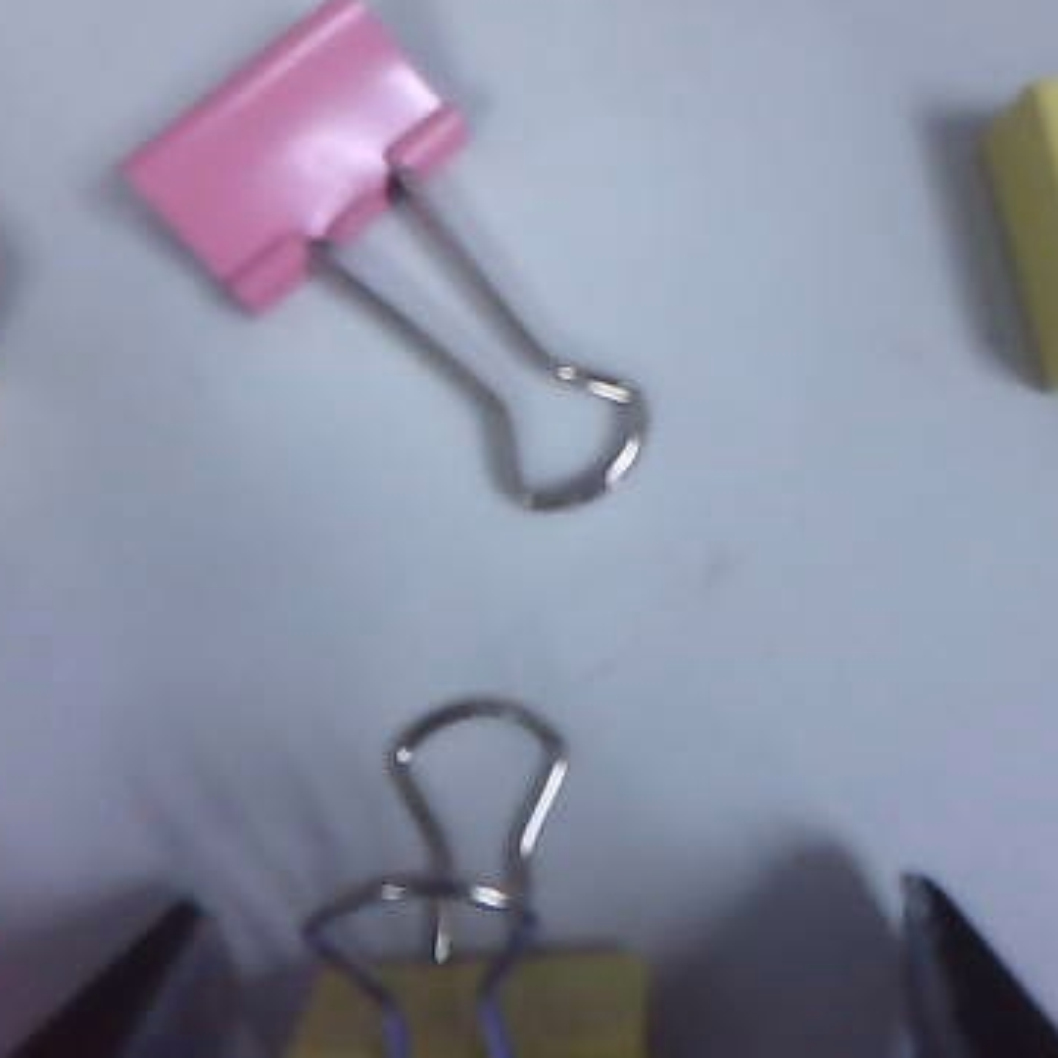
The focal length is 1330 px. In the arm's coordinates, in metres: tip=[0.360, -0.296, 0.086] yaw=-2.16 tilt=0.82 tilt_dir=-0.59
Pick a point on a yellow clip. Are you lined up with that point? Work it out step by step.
Yellow clip: pixel (465, 1021)
Where the gripper would land if lowered vertically: (566, 930)
Gap right in the picture ≈ -0.007 m
Gap up in the picture ≈ -0.006 m
Picture right, in the arm's axes = (cos(yaw), sin(yaw)) = (cos(-2.16), sin(-2.16)) = (-0.556, -0.831)
Picture up, in the arm's axes = (-sin(yaw), cos(yaw)) = (0.831, -0.556)
Move = gap right × picture right + gap up × picture up = -0.007 × (-0.556, -0.831) + (-0.006) × (0.831, -0.556) = (-0.001, 0.009) m
New position = tip + move = (0.360, -0.296) + (-0.001, 0.009) = (0.359, -0.287) m
Distance to move = √((-0.001)² + 0.009²) = 0.009 m
Lined up (within 0.02 m)? 0.009 < 0.02, so yes
